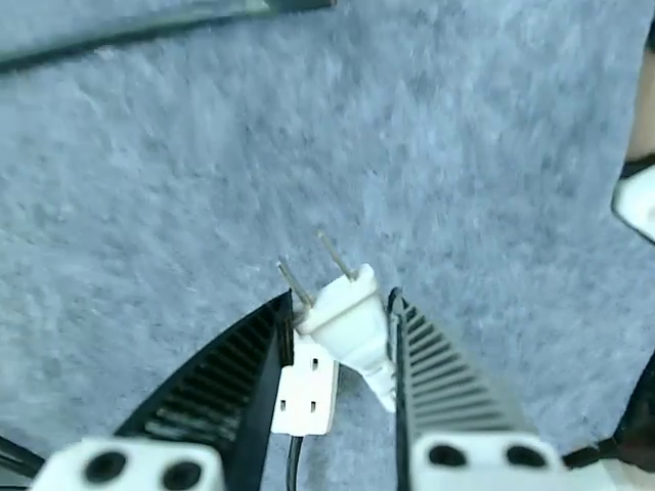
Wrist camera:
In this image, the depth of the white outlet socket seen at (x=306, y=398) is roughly 18.1 cm.
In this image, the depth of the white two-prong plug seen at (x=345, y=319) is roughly 11.8 cm.
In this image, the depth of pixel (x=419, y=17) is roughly 13.0 cm.
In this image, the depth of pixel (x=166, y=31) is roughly 12.9 cm.
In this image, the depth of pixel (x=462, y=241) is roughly 16.8 cm.
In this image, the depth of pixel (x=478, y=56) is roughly 13.5 cm.
